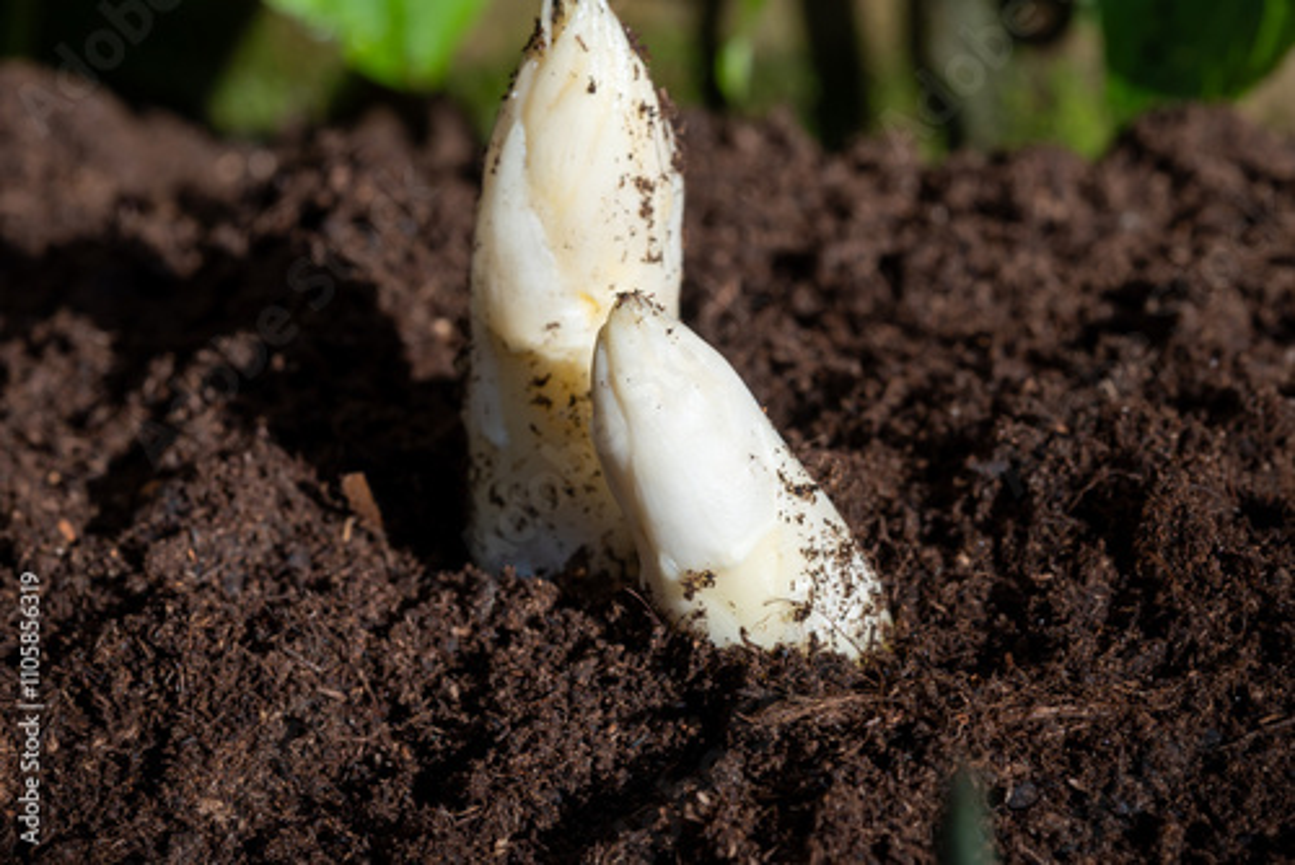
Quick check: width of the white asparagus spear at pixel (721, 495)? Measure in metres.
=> I'd estimate 0.019 metres.
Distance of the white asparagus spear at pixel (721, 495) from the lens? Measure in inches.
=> 8.5 inches or so.
